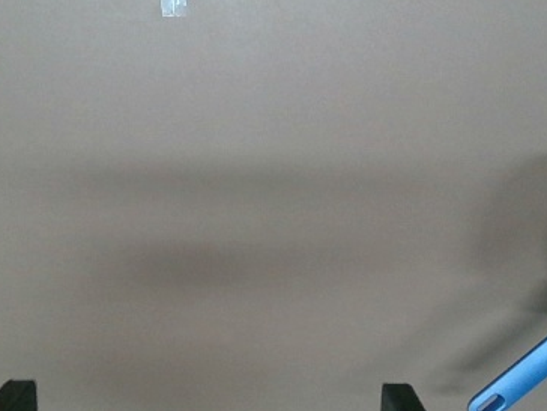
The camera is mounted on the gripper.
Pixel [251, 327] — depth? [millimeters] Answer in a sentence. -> Seen from the camera, pixel [251, 327] lies at a depth of 630 millimeters.
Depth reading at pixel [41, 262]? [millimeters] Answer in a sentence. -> Pixel [41, 262] has a depth from the camera of 596 millimeters.
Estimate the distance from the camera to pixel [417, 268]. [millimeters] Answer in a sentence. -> Pixel [417, 268] sits 625 millimeters from the camera.
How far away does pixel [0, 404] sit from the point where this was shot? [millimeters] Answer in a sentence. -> Pixel [0, 404] has a depth from the camera of 141 millimeters.
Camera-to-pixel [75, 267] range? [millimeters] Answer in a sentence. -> The image puts pixel [75, 267] at a depth of 600 millimeters.
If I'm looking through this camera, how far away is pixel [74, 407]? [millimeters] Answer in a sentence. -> Pixel [74, 407] appears at a camera distance of 643 millimeters.
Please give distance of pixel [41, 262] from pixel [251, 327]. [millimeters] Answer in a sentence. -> Measured in 3D, the distance from pixel [41, 262] to pixel [251, 327] is 231 millimeters.
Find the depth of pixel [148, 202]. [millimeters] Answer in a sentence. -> The distance from the camera to pixel [148, 202] is 586 millimeters.
